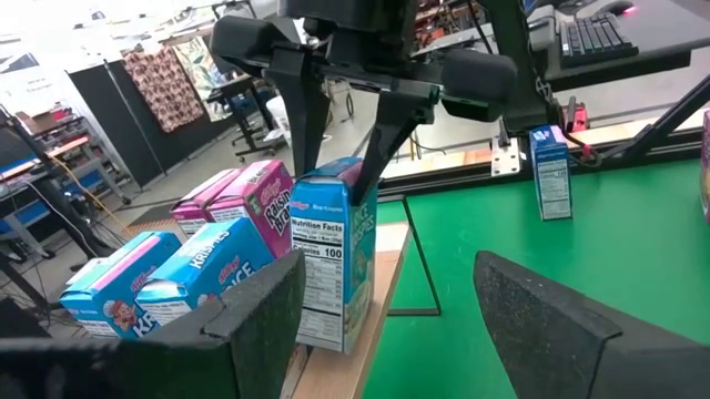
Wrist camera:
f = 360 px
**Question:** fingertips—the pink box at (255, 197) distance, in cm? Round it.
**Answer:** 21 centimeters.

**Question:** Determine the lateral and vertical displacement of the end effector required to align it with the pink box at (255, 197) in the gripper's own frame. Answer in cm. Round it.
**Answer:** Left 10 centimeters and down 4 centimeters.

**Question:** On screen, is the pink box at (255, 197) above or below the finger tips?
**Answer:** Above.

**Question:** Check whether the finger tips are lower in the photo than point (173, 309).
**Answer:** No.

